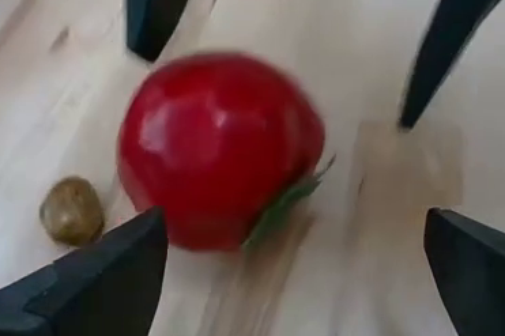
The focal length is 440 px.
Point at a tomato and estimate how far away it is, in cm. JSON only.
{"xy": [222, 125], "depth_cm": 11.9}
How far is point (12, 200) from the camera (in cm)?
19.6
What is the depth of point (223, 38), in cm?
23.4
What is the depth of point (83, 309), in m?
0.066
